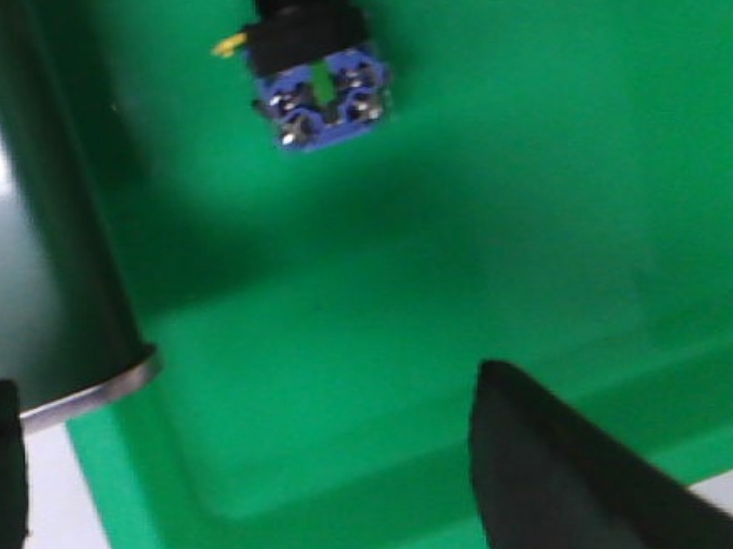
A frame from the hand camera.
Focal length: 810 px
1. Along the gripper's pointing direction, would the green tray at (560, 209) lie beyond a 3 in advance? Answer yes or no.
yes
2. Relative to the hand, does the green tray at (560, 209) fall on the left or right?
right
